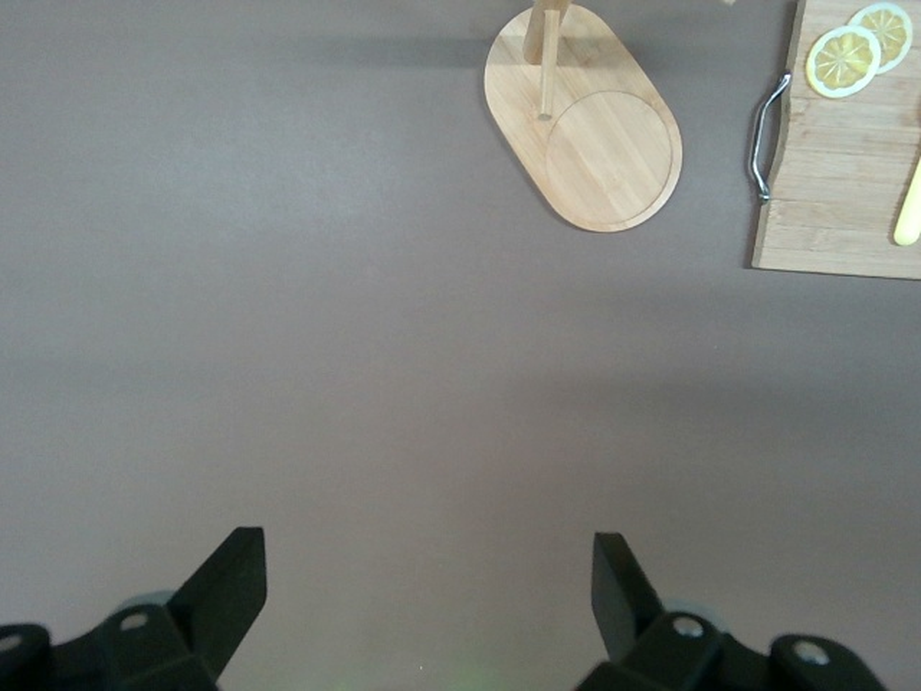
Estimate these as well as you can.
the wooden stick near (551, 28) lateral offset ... 0.069 m to the right
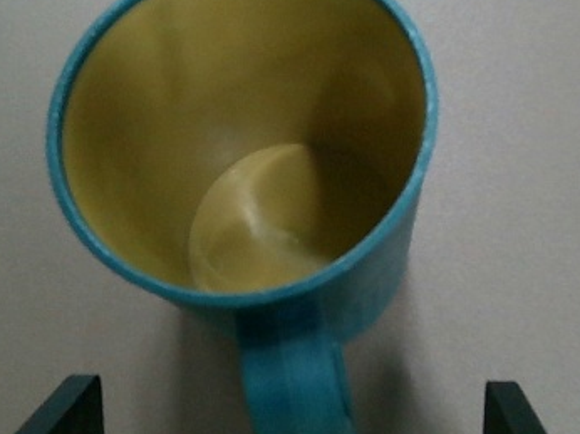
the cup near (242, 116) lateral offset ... 0.020 m to the left
